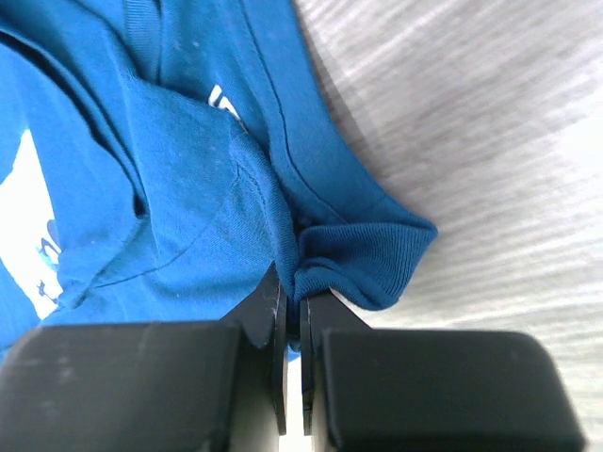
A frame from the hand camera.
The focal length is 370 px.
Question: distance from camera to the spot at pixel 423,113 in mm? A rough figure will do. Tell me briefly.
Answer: 108 mm.

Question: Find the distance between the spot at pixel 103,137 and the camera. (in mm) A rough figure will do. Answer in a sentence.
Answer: I'd say 176 mm.

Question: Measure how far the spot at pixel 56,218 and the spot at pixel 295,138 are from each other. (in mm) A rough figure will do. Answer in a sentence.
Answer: It's about 174 mm.

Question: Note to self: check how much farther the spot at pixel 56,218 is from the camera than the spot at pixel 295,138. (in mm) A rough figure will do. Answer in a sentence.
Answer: My estimate is 92 mm.

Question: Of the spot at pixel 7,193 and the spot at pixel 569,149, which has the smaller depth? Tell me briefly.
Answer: The spot at pixel 569,149, it seems.

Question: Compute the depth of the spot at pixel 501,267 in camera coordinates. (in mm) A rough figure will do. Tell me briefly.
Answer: Maybe 113 mm.

